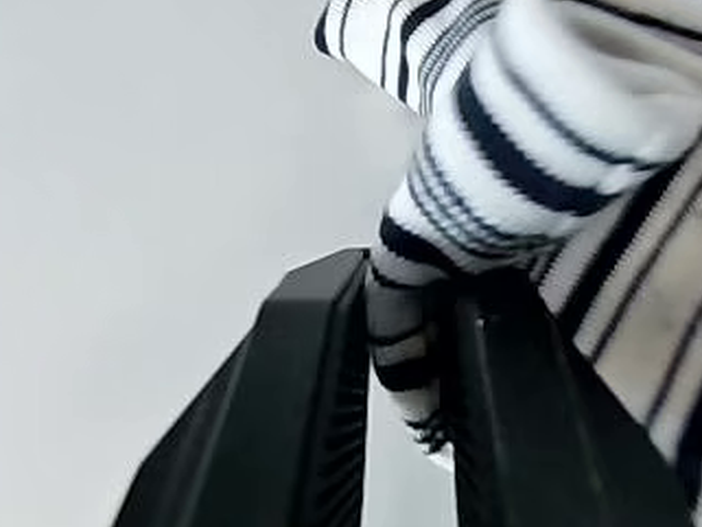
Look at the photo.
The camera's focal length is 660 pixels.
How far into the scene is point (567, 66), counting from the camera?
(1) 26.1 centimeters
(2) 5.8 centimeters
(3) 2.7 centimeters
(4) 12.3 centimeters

(2) 5.8 centimeters

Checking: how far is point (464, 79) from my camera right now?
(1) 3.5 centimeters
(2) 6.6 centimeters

(2) 6.6 centimeters

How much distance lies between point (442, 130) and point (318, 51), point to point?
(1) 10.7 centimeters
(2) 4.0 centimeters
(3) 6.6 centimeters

(1) 10.7 centimeters

